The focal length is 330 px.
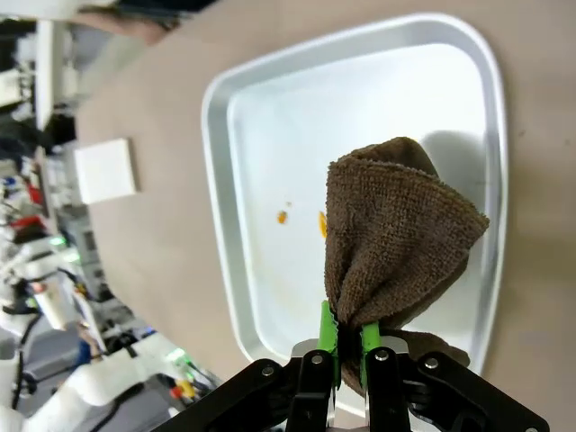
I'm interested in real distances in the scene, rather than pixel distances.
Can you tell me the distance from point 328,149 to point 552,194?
182 millimetres

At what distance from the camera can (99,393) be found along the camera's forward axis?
694 mm

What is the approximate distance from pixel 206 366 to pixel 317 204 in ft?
1.45

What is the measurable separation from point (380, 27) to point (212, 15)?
0.23 m

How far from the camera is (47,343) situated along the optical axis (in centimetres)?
406.1

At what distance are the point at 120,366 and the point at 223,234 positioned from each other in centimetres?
68.6

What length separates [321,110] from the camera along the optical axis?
0.27m

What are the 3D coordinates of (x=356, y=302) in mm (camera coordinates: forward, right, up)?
(114, 26, -28)

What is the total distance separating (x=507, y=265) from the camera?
0.630ft

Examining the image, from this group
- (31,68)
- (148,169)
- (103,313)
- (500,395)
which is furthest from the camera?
(31,68)

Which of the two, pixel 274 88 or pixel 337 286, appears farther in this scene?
pixel 274 88

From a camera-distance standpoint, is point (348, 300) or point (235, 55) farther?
point (235, 55)

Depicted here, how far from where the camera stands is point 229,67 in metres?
0.33

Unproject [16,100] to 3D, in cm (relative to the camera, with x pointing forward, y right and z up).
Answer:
(306.2, -351.1, 165.7)

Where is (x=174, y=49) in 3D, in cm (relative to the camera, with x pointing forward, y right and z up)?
(39.3, -15.1, 24.5)

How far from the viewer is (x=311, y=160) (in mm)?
289

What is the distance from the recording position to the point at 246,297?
0.40m

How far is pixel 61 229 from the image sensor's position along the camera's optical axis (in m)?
2.13

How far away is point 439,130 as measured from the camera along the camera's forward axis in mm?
204

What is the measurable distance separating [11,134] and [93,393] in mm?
1792

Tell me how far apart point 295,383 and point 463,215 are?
0.08 metres

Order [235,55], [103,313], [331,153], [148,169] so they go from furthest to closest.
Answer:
1. [103,313]
2. [148,169]
3. [235,55]
4. [331,153]

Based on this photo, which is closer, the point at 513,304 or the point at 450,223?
the point at 450,223
